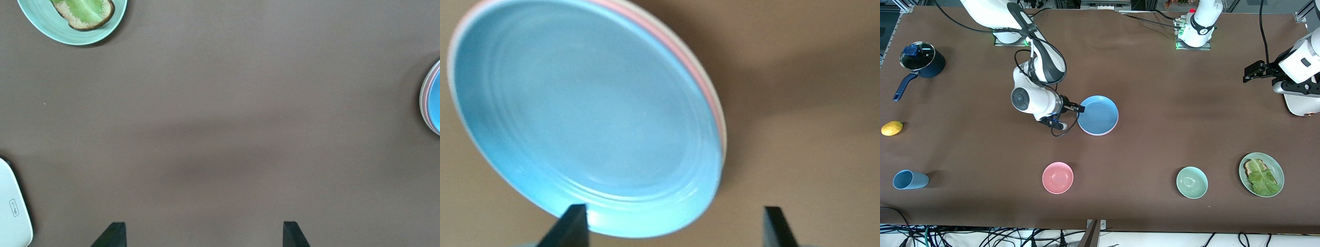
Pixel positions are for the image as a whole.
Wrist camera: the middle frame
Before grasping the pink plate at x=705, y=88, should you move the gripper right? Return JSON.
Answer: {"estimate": true}
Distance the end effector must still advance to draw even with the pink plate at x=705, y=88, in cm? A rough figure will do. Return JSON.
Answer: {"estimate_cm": 5}
